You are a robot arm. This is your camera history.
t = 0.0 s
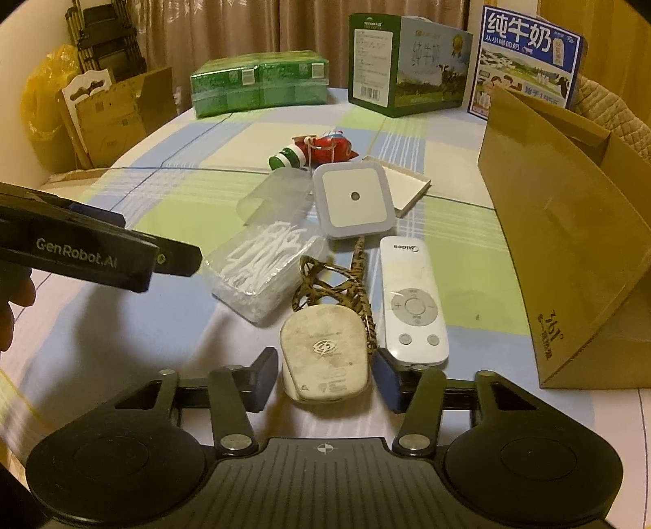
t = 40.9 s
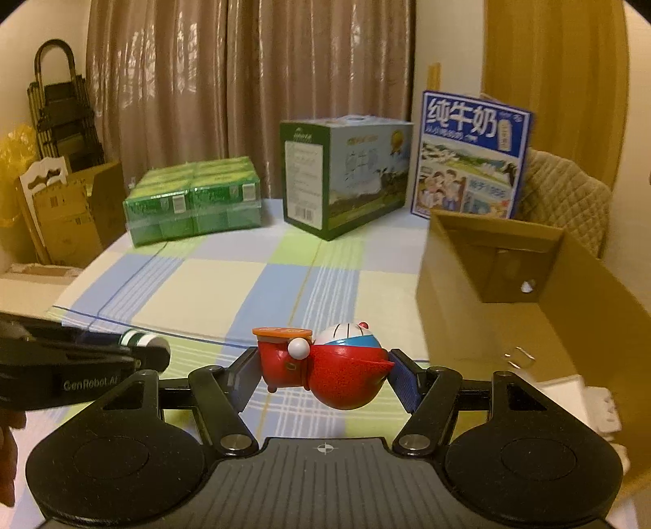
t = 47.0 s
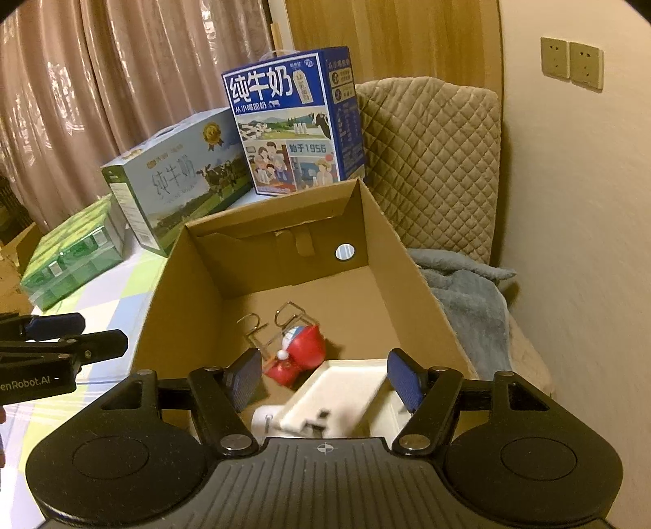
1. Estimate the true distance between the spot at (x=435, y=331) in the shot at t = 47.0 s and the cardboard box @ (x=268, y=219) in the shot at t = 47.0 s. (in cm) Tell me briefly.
Around 22.4 centimetres, point to point.
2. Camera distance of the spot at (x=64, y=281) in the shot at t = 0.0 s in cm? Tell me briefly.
Depth: 22.3 centimetres.
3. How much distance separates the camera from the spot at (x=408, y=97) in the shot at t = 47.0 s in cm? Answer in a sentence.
The depth is 52.0 centimetres.
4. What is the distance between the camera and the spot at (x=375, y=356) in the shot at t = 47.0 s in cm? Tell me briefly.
Close to 30.9 centimetres.
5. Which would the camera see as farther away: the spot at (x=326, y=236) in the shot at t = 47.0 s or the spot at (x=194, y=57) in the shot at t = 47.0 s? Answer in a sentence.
The spot at (x=194, y=57) in the shot at t = 47.0 s is the farther one.
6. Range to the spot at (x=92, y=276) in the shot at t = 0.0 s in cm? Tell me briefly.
Roughly 9.4 centimetres.
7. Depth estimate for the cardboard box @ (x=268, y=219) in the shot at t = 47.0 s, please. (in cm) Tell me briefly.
33.4 centimetres from the camera.
